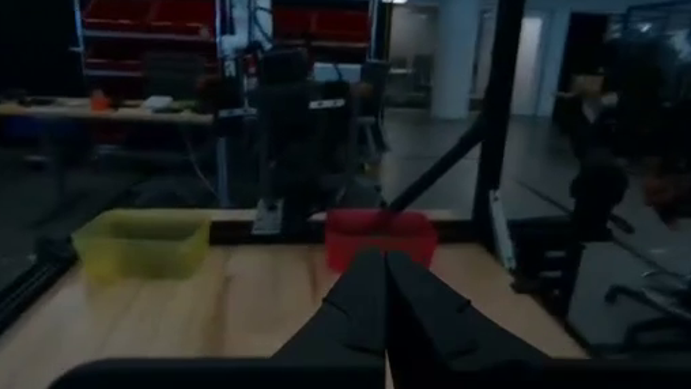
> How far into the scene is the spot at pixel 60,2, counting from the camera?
about 3.35 metres
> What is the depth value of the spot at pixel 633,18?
about 4.55 metres
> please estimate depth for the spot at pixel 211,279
about 0.69 metres
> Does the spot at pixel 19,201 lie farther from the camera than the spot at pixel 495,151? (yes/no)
yes
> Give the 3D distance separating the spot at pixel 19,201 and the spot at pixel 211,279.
about 3.16 metres
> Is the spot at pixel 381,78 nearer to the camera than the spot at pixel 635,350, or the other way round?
the spot at pixel 635,350
